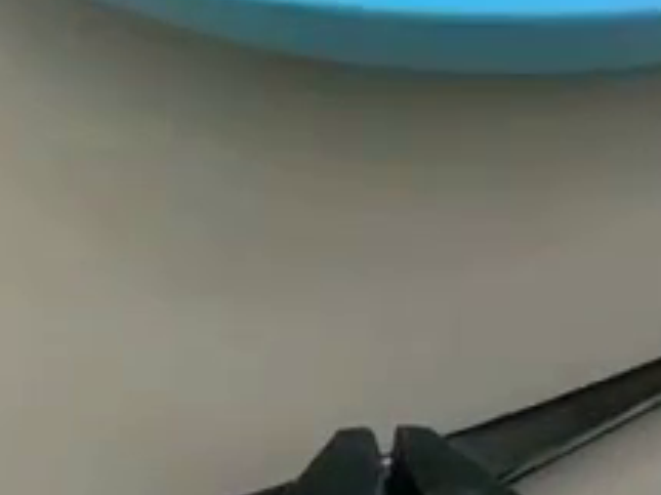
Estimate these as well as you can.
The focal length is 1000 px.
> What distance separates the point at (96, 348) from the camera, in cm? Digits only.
13.6
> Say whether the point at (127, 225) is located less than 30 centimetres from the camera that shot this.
yep
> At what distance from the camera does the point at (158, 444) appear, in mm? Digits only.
129
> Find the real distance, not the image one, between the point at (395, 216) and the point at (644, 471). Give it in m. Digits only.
0.048
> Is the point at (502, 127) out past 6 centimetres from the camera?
yep
